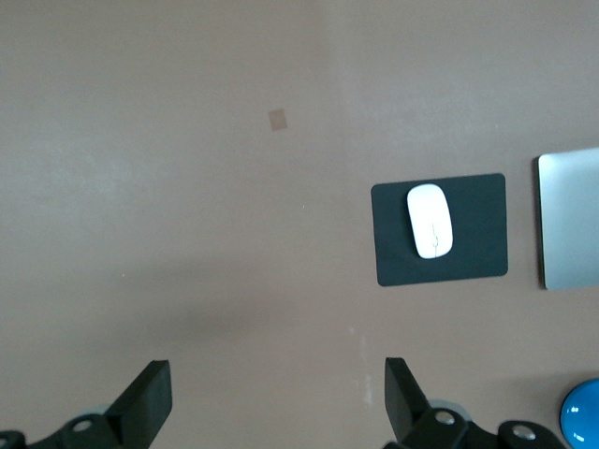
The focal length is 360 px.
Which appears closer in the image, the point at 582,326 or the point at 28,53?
the point at 28,53

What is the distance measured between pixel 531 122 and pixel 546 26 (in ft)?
0.44

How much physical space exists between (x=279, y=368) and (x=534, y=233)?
0.46m

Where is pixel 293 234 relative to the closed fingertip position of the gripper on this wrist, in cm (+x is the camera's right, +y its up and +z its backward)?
(-0.4, 5.3, -40.1)

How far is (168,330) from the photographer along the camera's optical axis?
1.925 feet

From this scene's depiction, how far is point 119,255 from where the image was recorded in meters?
0.57

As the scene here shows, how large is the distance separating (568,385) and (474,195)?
0.36 meters

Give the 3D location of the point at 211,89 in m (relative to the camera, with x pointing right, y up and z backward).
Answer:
(-0.135, 0.208, -0.539)

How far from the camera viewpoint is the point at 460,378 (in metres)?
0.59

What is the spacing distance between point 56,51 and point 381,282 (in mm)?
602

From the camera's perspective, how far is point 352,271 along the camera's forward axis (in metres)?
0.57

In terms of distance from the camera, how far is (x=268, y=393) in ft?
1.97

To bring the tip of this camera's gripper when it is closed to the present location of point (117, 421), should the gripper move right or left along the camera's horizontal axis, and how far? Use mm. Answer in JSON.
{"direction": "left", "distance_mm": 48}

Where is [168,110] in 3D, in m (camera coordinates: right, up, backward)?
(-0.201, 0.177, -0.543)

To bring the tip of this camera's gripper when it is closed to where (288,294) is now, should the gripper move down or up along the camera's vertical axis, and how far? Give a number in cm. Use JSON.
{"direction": "down", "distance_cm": 4.2}

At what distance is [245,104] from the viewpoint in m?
0.54

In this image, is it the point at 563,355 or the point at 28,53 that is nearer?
the point at 28,53

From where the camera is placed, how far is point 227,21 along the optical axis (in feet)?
1.73

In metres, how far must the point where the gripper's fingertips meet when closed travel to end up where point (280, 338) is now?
0.44

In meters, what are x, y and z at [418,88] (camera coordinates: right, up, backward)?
(0.173, 0.209, -0.537)

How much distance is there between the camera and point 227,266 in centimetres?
57.2

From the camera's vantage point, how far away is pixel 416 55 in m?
0.53

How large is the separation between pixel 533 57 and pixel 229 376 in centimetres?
68.0

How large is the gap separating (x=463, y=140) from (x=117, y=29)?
1.774 ft
